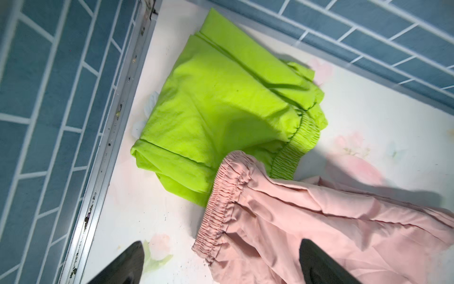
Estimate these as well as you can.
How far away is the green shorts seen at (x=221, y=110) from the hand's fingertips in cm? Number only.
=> 20.3
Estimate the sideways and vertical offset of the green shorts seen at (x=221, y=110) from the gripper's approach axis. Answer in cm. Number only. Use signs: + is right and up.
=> [+0.3, +2.8]
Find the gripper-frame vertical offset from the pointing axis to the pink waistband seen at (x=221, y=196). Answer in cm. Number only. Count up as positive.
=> -6.6
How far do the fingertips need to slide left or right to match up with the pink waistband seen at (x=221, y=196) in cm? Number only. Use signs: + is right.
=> +0.2
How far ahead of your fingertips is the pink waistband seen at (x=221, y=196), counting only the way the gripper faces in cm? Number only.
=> 11.6
